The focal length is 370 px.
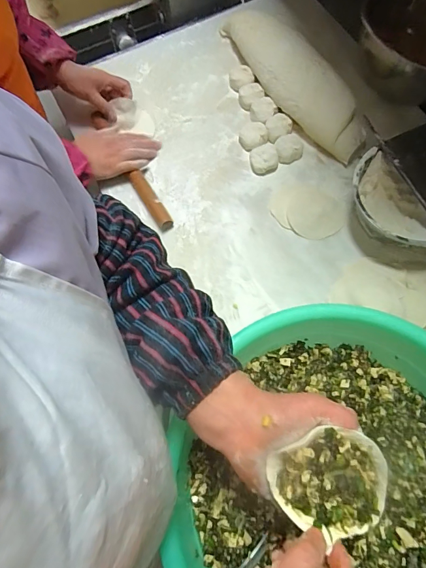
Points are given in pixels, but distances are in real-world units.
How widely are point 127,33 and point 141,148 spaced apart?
439 mm

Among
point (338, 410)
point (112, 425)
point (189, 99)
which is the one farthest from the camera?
point (189, 99)

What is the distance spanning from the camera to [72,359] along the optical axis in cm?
21.0

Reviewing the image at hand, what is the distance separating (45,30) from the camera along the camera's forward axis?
61.6 cm

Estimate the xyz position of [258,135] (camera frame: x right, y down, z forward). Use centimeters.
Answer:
(8.8, -28.0, 67.7)

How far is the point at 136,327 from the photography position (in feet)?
1.030

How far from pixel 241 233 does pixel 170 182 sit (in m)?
0.161

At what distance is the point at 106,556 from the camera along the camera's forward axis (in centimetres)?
20.6

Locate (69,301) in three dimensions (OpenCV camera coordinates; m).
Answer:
(-0.080, 0.009, 0.219)

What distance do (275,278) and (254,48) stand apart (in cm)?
49.1

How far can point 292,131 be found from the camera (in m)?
0.680

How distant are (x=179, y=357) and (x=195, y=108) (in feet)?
2.012

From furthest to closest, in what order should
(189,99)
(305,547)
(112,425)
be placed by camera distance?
(189,99), (305,547), (112,425)

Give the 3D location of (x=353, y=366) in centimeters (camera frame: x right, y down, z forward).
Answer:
(18.2, 10.4, 46.9)

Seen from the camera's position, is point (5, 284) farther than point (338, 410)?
No

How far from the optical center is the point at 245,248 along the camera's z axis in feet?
2.092

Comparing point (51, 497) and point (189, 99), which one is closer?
point (51, 497)

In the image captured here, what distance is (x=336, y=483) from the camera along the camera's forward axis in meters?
0.279

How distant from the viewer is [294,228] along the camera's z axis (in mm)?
638

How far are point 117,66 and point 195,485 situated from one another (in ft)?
2.634

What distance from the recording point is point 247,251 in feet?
2.083

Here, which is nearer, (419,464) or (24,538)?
(24,538)

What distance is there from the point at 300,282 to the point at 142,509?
43.0 cm
